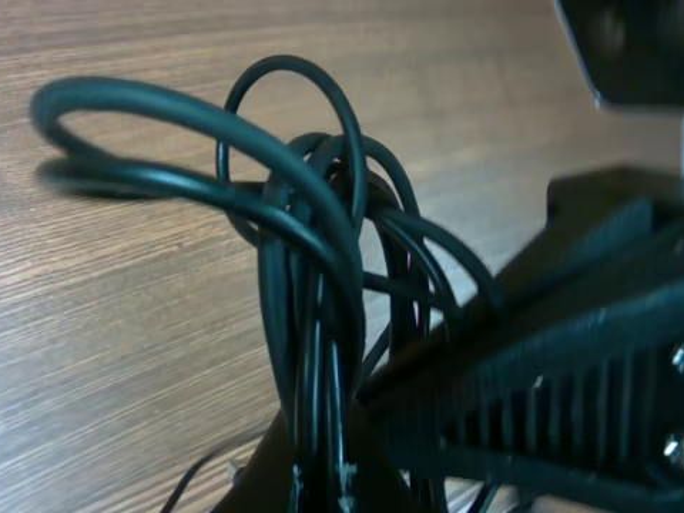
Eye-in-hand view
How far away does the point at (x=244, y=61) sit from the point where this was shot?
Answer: 351 mm
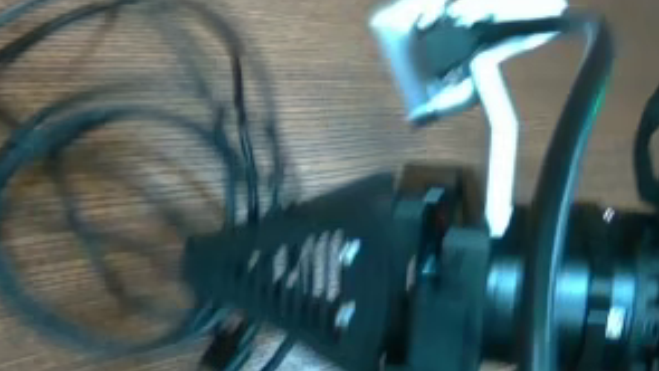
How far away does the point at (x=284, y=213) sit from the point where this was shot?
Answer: 232 mm
